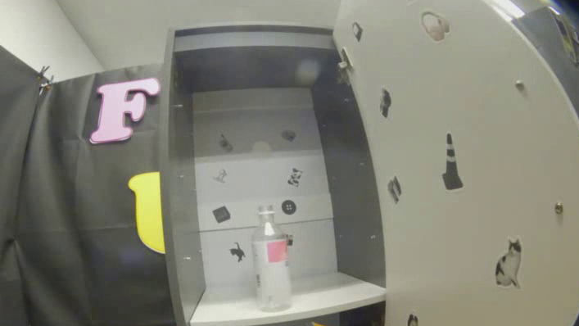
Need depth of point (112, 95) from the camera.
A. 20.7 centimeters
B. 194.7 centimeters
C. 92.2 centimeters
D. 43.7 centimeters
C.
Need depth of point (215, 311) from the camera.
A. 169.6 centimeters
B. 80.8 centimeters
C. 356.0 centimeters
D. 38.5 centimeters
D.
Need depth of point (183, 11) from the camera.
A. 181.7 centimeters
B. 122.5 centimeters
A.
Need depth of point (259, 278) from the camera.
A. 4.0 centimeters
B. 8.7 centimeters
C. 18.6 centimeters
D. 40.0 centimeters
D.
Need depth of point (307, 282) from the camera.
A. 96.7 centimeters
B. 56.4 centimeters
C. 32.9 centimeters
B.
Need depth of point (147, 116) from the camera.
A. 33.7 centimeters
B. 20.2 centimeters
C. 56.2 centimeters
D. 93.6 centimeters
D.
